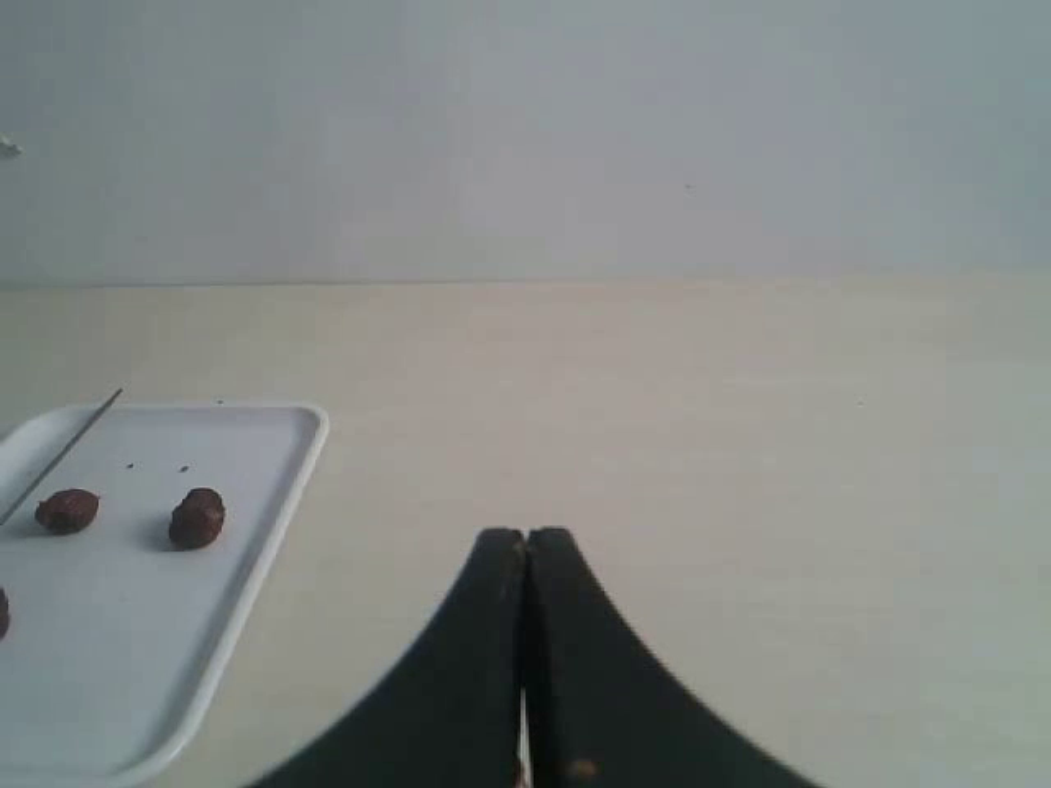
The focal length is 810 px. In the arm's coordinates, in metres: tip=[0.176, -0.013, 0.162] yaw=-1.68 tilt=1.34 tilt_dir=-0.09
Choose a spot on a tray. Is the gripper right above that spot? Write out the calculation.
Tray: at (150, 659)
Going straight down, the gripper lands: below the picture
Error right in the picture ≈ -0.171 m
Error up in the picture ≈ 0.141 m
Picture right, in the arm's axes = (cos(yaw), sin(yaw)) = (cos(-1.68), sin(-1.68)) = (-0.109, -0.994)
Picture up, in the arm's axes = (-sin(yaw), cos(yaw)) = (0.994, -0.109)
Move = error right × picture right + error up × picture up = -0.171 × (-0.109, -0.994) + 0.141 × (0.994, -0.109) = (0.159, 0.155) m
Target = tip + move = (0.176, -0.013) + (0.159, 0.155) = (0.335, 0.142) m
Length of the move = √(0.159² + 0.155²) = 0.222 m
Lined up (within 0.02 m)? 0.222 ≥ 0.02, so no
